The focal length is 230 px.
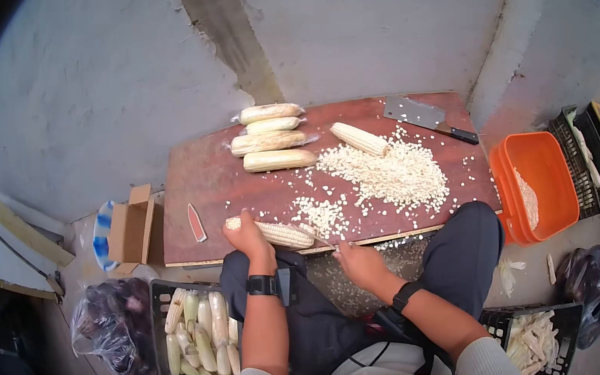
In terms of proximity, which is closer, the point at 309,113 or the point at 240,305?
the point at 240,305

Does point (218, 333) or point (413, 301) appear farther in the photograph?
point (218, 333)

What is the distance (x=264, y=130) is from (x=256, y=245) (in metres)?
0.329

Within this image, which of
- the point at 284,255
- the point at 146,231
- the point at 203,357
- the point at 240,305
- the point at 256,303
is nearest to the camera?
the point at 256,303

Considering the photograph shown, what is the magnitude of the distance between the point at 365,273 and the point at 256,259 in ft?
0.672

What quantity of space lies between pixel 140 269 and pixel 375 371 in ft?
3.638

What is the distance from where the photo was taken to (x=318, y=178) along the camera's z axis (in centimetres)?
57.8

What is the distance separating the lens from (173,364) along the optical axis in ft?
1.801

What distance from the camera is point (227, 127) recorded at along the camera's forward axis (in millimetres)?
683

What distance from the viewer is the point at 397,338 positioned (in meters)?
0.345

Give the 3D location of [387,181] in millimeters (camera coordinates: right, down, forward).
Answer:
(205, -16, 518)

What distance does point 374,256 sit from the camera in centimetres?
42.4

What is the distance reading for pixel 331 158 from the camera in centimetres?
58.1

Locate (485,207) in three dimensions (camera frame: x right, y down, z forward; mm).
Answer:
(388, 34, 375)

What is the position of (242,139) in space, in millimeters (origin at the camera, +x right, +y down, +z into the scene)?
(-152, -126, 593)

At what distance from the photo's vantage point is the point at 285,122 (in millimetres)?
608

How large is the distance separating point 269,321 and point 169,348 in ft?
1.878

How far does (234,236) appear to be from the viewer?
0.433 meters

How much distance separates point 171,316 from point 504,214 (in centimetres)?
109.8

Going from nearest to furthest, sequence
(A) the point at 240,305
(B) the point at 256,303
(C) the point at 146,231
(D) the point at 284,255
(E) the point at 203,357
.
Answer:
1. (B) the point at 256,303
2. (A) the point at 240,305
3. (D) the point at 284,255
4. (E) the point at 203,357
5. (C) the point at 146,231

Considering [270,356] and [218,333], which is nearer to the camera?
[270,356]

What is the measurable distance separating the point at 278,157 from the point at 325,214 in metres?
0.178

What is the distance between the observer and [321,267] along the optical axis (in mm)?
769
